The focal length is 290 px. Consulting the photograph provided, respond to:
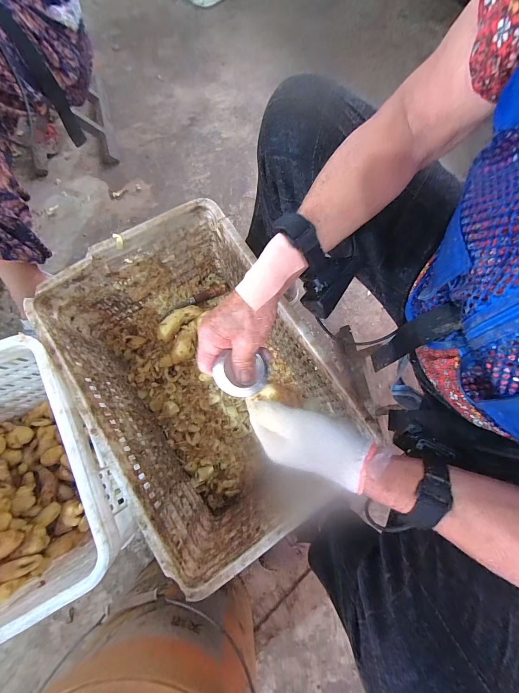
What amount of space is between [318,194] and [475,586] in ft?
1.22

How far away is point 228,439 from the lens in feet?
2.10

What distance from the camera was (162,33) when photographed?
99.1cm

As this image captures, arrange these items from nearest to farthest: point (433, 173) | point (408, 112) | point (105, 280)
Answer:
point (408, 112)
point (433, 173)
point (105, 280)

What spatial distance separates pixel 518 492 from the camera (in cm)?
25.1

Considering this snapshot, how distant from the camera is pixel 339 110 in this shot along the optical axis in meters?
0.30

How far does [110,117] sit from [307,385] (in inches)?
37.95

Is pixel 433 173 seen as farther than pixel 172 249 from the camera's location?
No

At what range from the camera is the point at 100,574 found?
1.184ft

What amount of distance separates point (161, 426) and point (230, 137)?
867 mm

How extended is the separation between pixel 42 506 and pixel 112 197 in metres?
0.78

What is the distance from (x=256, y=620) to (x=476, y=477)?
59.8cm

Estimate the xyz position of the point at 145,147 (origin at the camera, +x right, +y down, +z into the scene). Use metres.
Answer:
(-0.342, -0.596, 0.868)

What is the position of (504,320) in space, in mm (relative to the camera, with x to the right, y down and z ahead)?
(175, -19, 208)

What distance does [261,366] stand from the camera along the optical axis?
1.087ft

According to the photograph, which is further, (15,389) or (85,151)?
(85,151)

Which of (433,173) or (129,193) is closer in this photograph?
(433,173)

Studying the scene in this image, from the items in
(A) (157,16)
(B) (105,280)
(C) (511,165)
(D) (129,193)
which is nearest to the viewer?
(C) (511,165)

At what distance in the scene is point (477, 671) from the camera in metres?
0.21

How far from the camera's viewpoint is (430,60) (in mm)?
238

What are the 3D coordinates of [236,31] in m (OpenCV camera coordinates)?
(-0.080, -1.099, 1.013)

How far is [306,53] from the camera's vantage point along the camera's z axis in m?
1.01

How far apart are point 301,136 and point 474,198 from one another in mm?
179
